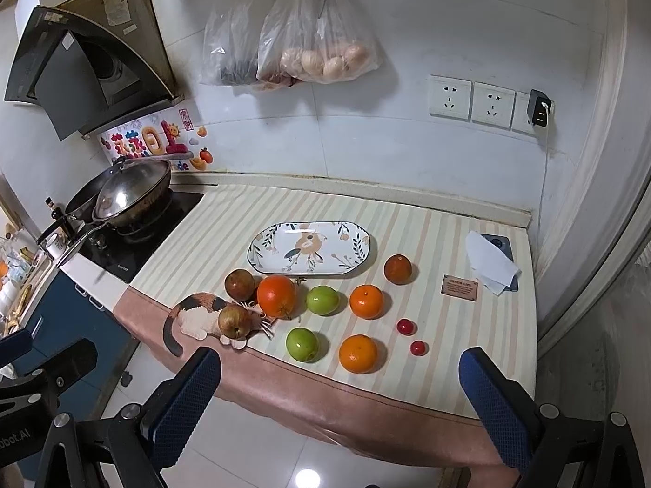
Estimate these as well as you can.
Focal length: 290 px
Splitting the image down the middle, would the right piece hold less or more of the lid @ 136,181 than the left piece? less
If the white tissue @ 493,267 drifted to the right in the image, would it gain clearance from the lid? yes
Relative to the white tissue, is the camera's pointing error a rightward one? no
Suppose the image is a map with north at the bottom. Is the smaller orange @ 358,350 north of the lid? yes
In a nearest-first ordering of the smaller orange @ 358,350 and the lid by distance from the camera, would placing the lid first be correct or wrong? wrong
